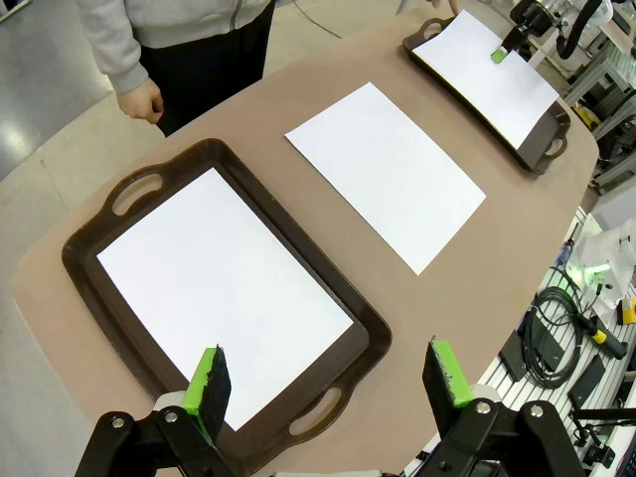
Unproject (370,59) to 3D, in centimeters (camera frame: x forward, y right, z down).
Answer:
(63.4, 10.2, -36.0)

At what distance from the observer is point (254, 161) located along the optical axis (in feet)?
1.715

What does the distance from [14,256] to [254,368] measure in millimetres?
1454

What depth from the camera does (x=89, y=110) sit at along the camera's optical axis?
1.417m

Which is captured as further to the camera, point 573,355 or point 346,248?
point 573,355

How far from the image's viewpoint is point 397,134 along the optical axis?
0.587m

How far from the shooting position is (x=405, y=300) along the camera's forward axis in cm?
50.3

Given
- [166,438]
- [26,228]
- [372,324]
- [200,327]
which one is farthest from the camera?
[26,228]

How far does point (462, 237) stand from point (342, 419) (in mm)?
337

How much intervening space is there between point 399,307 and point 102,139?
1.525m

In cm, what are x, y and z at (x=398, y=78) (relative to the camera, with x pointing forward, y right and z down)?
(63.2, 15.6, -31.9)

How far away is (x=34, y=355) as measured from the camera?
1085 millimetres

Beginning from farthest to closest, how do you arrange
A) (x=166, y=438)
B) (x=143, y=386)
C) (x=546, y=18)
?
1. (x=546, y=18)
2. (x=143, y=386)
3. (x=166, y=438)

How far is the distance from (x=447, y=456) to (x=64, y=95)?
2.064m

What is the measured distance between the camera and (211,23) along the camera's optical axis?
1.791 feet

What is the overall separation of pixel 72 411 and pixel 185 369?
3.721 ft

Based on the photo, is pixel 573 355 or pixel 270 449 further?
pixel 573 355

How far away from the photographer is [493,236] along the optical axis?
1.854 feet

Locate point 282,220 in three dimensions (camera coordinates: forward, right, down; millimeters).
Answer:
(486, -48, -32)

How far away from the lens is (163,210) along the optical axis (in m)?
0.469

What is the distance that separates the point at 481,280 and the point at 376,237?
0.191 metres

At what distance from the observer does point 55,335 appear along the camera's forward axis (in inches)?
15.47
